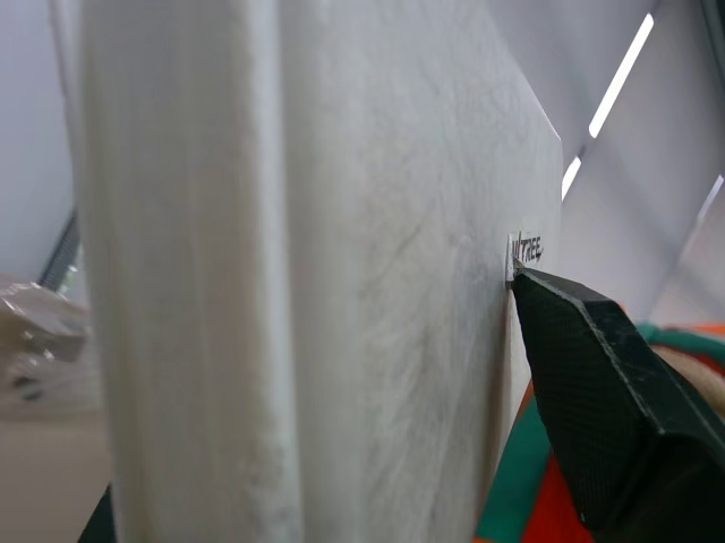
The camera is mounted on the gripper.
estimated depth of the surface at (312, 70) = 56 mm
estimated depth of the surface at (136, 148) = 53 mm
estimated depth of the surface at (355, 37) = 62 mm
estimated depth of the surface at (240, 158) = 52 mm
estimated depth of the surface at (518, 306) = 92 mm
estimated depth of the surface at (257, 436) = 52 mm
